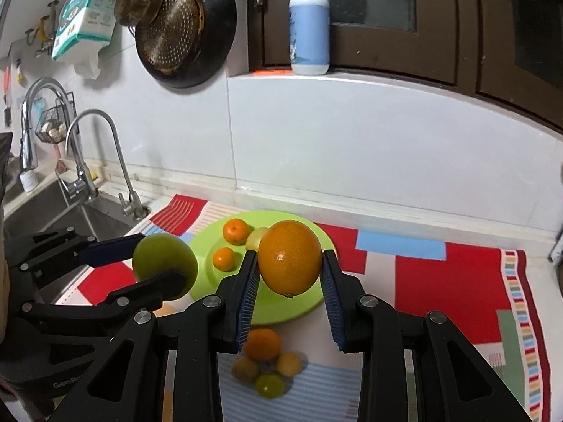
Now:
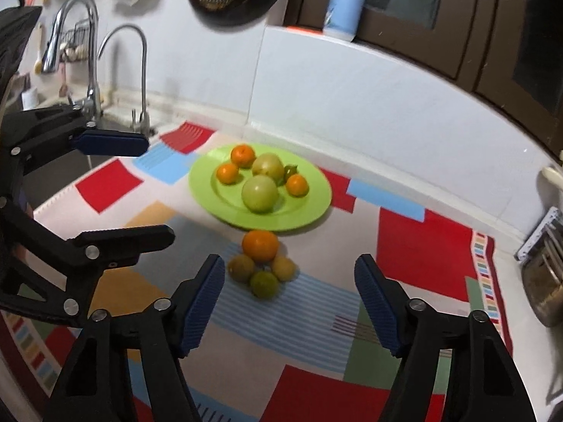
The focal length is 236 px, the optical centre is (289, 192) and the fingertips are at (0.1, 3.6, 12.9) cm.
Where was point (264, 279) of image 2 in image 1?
[269, 382]
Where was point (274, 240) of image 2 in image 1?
[276, 336]
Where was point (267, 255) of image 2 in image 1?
[270, 354]
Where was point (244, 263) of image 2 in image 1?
[246, 368]
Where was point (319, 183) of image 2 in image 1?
[324, 244]
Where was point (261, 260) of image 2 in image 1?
[264, 360]
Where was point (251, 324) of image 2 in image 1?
out of view
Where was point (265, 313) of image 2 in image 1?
[276, 410]
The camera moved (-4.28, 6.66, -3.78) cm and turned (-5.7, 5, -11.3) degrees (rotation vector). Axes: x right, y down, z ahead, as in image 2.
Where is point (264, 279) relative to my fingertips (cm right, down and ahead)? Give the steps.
Same point in image 1: (269, 382)
Lens distortion: too large to triangulate
Depth by eye ≈ 21.3 cm
Right of the camera ≈ -2.4 cm
Down from the camera ≈ 8.3 cm
Offset = (right, down, depth) − fingertips = (-2.4, 8.3, 21.3) − (0.1, 3.6, 12.9) = (-2.5, 4.7, 8.4) cm
Between the fingers? no
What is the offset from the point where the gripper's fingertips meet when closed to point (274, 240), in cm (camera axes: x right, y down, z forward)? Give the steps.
Same point in image 1: (276, 336)
Lens distortion: too large to triangulate
Depth by eye ≈ 24.8 cm
Right of the camera = (x − centre x) × depth / focal length = (274 − 289) × 24.8 / 236 = -1.6 cm
Down from the camera = (y − centre y) × depth / focal length = (240 − 192) × 24.8 / 236 = 5.0 cm
Offset = (right, down, depth) − fingertips = (-1.6, 5.0, 24.8) − (0.1, 3.6, 12.9) = (-1.7, 1.4, 11.9) cm
Between the fingers? no
